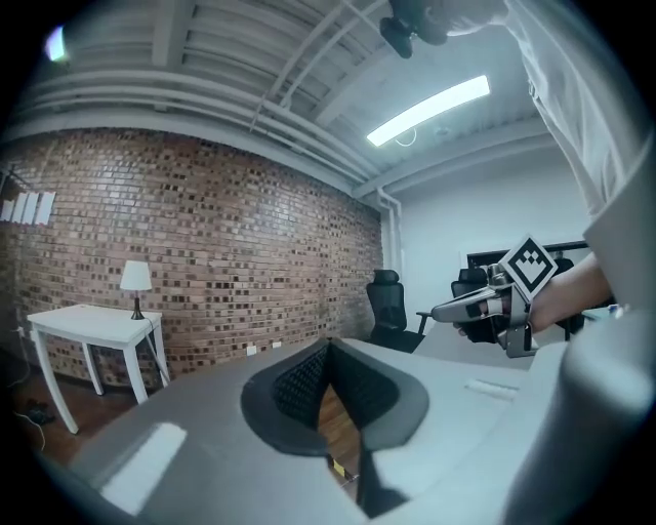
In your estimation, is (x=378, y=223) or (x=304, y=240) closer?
(x=304, y=240)

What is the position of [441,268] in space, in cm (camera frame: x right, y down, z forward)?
(164.0, 8.8, 191.8)

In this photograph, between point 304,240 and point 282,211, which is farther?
point 304,240

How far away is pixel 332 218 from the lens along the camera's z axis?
2032 mm

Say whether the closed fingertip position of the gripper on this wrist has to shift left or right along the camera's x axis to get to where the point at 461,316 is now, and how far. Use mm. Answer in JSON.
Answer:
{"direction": "right", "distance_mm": 183}

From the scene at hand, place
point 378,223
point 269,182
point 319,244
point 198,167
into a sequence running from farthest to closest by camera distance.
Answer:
1. point 378,223
2. point 319,244
3. point 269,182
4. point 198,167

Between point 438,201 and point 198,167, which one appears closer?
point 198,167

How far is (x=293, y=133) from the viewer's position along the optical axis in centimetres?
130.1

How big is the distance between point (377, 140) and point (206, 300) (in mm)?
2120

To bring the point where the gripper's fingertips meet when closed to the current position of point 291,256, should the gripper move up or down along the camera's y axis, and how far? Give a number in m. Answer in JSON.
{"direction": "up", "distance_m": 0.108}

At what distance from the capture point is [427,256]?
2070 millimetres

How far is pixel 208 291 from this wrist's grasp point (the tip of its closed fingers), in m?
1.387

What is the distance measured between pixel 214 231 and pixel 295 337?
1.305 m

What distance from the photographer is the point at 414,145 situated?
69.41 inches

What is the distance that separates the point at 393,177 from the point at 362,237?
992 millimetres

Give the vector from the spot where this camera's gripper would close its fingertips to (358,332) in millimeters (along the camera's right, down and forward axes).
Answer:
(464, 999, 2047)

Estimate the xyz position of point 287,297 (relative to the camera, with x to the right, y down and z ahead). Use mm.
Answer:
(-398, 368, 1535)

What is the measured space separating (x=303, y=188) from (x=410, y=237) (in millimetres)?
1773

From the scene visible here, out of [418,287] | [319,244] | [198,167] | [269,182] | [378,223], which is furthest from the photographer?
[378,223]

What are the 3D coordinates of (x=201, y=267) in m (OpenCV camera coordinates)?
(-1.017, 0.042, 1.060)

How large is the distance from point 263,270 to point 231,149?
1304mm

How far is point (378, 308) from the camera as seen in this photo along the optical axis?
1545 mm

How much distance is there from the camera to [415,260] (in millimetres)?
2196

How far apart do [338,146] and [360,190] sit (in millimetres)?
870

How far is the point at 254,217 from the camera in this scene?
4.525ft

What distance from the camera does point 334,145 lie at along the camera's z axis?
59.20 inches

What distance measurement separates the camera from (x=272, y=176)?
1.518 metres
